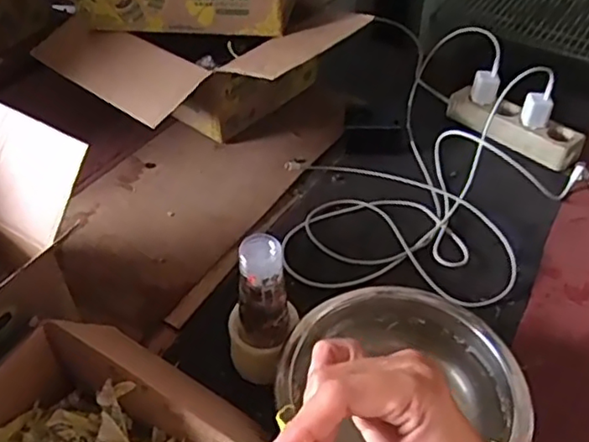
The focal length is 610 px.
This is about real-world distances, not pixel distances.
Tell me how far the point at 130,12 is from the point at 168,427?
2.100ft

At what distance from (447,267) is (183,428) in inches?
15.24

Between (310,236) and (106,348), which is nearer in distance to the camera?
(106,348)

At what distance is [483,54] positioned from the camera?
929 mm

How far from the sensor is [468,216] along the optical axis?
2.654ft

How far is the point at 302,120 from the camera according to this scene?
0.97 m

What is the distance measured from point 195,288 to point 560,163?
0.54 meters

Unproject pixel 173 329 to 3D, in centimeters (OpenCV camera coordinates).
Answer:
(-14.3, 12.7, 71.9)

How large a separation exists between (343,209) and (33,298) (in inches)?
16.13

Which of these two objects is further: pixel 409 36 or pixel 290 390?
pixel 409 36

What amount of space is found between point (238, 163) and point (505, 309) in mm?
416

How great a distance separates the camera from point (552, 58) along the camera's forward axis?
1.22 m

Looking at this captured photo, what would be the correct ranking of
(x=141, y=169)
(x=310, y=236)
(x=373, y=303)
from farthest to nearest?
1. (x=141, y=169)
2. (x=310, y=236)
3. (x=373, y=303)

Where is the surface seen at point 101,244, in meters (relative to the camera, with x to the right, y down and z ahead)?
(-0.255, 0.031, 0.795)

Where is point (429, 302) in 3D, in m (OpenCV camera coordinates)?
(0.138, 0.083, 0.647)

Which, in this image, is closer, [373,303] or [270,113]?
[373,303]

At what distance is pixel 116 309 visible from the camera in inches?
28.77

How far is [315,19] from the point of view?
0.92 m

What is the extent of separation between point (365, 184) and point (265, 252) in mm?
346

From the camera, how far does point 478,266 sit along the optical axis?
0.77 meters

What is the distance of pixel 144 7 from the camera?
89.7cm

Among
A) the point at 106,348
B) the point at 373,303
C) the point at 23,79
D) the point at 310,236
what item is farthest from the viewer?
the point at 23,79

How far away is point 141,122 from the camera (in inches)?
32.67
